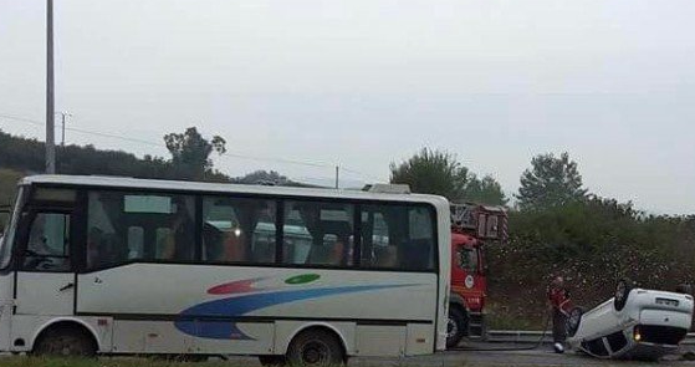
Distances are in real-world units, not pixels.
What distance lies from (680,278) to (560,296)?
36.3ft

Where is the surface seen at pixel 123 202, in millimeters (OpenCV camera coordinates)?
(-3194, 272, 17131)

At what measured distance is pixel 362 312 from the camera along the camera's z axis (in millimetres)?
17544

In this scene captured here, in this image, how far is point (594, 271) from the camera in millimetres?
38825

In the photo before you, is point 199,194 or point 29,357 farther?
point 199,194

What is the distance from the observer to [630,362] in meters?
23.4

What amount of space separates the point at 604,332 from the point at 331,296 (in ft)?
26.6

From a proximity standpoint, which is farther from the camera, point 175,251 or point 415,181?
point 415,181

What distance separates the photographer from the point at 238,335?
56.1 ft

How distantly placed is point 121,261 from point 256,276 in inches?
76.1

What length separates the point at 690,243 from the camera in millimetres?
40114

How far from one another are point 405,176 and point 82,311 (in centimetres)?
3535

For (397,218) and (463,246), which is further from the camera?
(463,246)

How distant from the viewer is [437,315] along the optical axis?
17.7 meters

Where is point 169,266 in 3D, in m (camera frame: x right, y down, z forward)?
(-2.54, 1.20, 17.05)

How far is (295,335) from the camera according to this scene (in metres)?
17.3

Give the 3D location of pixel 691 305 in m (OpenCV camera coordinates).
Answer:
(6.86, 2.43, 22.88)

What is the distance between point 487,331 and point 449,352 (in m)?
4.38

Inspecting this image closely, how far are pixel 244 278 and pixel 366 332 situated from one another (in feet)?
6.53

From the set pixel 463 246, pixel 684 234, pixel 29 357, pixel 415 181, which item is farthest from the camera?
pixel 415 181

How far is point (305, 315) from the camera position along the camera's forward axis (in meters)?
17.3

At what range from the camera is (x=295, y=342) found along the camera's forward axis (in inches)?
680

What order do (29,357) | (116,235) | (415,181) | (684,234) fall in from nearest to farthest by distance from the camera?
(29,357) → (116,235) → (684,234) → (415,181)
